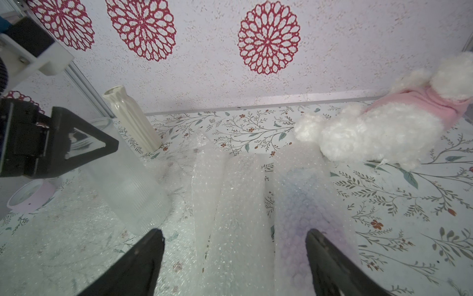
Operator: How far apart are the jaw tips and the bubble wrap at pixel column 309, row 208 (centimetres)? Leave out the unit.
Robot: 15.1
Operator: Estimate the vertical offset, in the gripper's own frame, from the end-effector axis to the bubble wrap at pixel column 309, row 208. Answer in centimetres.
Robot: 7.2 down
